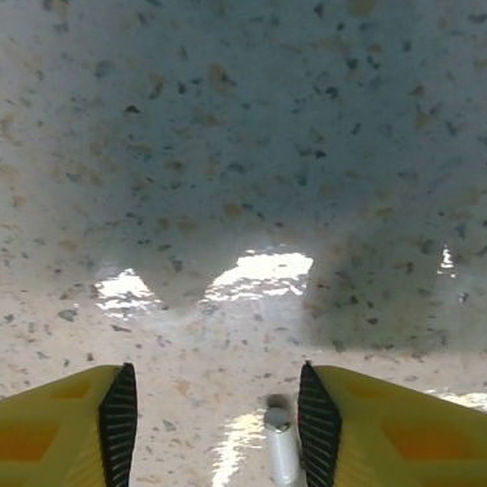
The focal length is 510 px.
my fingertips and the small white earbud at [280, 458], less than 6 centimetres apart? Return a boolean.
true
